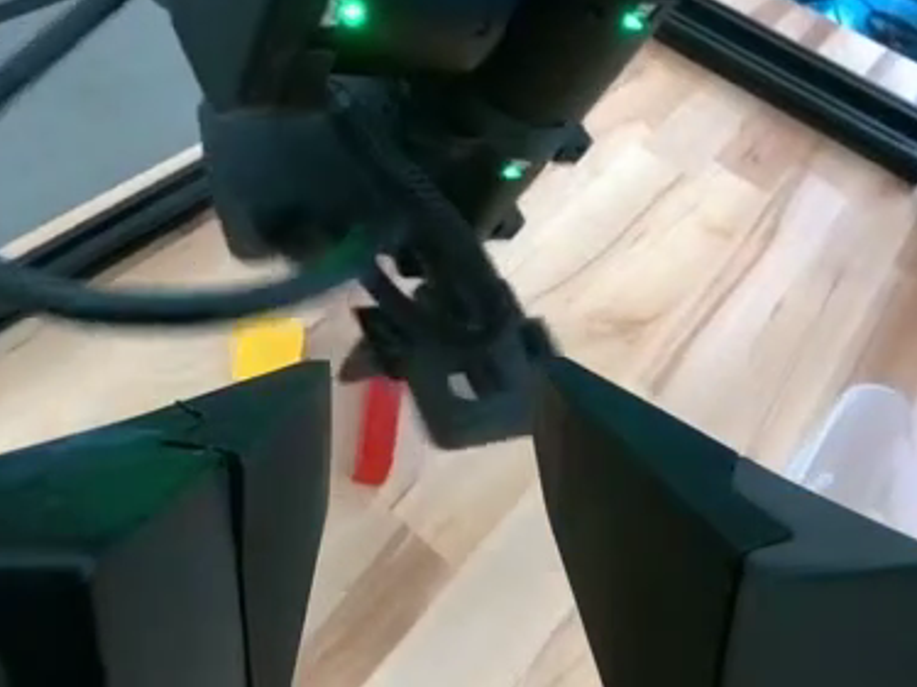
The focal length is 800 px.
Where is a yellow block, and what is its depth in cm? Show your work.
Location: (260, 345)
Endpoints: (233, 349), (304, 349)
Size in the image = 304 - 233 = 71 px
Real size ≈ 3.4 cm
Depth = focal length * real size / size in the image = 800 * 3.4 / 71 = 38.3 cm
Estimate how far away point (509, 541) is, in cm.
34.6
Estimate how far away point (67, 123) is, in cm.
171.0
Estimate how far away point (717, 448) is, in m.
0.08
